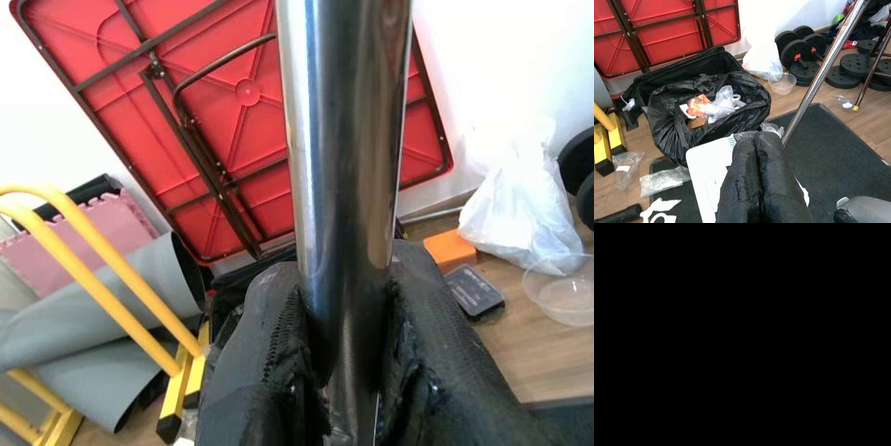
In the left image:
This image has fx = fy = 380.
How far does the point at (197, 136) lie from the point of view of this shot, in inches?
Approximately 41 inches.
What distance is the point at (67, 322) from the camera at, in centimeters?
Approximately 105 centimeters.
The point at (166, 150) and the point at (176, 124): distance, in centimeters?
Approximately 13 centimeters.
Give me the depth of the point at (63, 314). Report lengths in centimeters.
Approximately 107 centimeters.
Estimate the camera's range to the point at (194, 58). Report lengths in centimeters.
Approximately 96 centimeters.
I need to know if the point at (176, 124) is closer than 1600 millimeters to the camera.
Yes.
